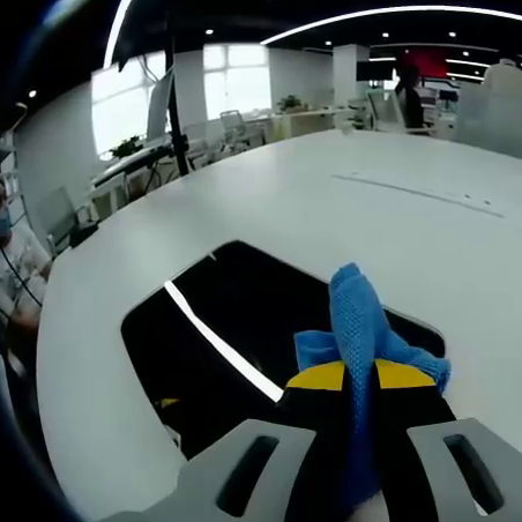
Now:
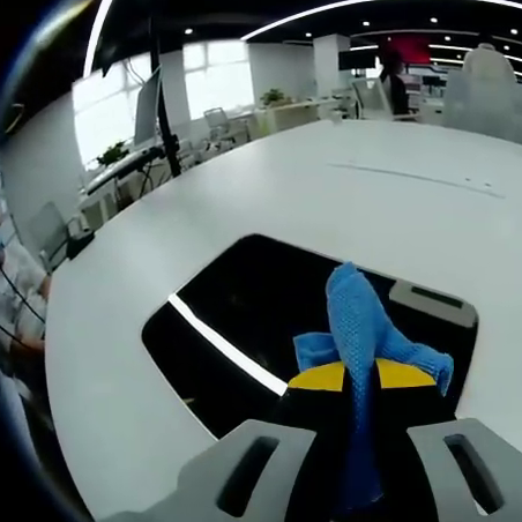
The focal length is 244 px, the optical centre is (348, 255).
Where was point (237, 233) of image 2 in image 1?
[223, 238]
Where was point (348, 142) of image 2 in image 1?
[354, 153]
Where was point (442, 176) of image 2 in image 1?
[445, 192]
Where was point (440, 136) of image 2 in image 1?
[449, 152]
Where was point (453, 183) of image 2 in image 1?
[454, 199]
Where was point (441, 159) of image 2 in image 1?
[446, 175]
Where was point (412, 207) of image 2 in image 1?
[407, 223]
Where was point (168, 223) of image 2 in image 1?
[166, 222]
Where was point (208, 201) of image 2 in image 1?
[207, 204]
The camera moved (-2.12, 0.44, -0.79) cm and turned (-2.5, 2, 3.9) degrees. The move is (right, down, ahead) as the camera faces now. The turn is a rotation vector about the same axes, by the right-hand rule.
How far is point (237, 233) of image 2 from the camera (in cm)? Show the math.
In image 1: (223, 238)
Lens distortion: too large to triangulate
Depth by eye: about 25.8 cm
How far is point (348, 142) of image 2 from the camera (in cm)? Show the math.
In image 1: (354, 153)
Lens distortion: too large to triangulate
Depth by eye: about 57.0 cm
